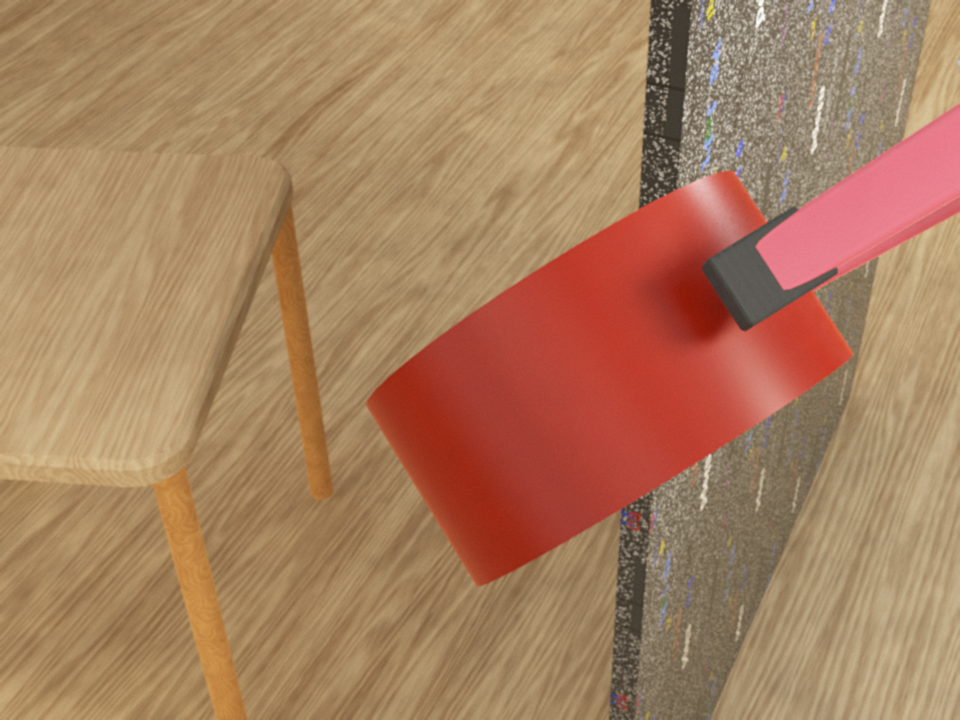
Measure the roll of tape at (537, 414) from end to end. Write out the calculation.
True span ≈ 7.8 cm
Opposite edges: (418, 490), (720, 301)
Apparent span = √((720 - 418)² + (490 - 301)²) = 356 px
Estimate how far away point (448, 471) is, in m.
0.281
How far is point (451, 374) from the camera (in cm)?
27.2
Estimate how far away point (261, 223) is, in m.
1.268
